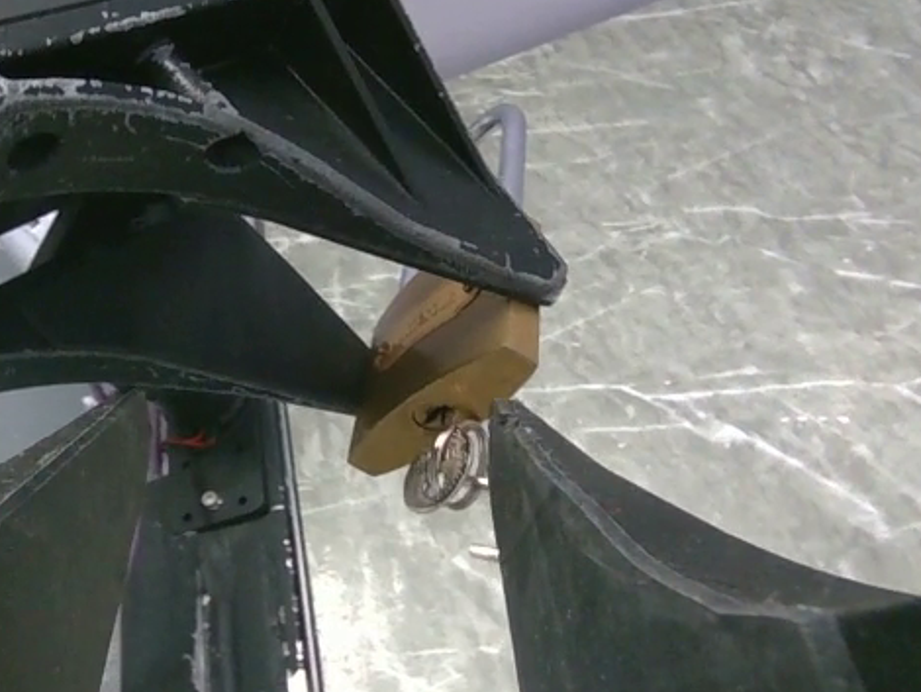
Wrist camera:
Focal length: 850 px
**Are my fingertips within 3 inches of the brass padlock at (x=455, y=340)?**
Yes

